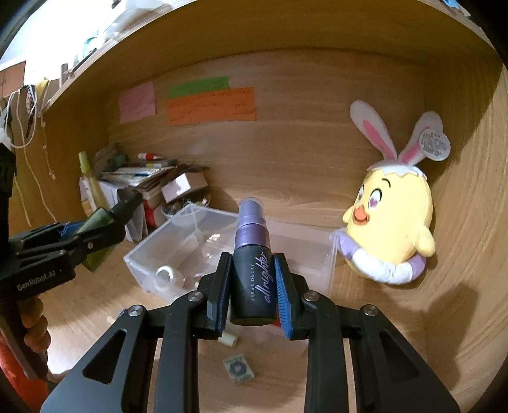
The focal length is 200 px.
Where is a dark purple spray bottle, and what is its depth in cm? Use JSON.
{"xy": [253, 283], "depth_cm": 9.6}
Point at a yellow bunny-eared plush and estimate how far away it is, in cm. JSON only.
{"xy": [389, 218], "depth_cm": 19.9}
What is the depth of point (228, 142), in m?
0.37
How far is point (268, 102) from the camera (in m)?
0.31
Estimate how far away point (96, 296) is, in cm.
24.3
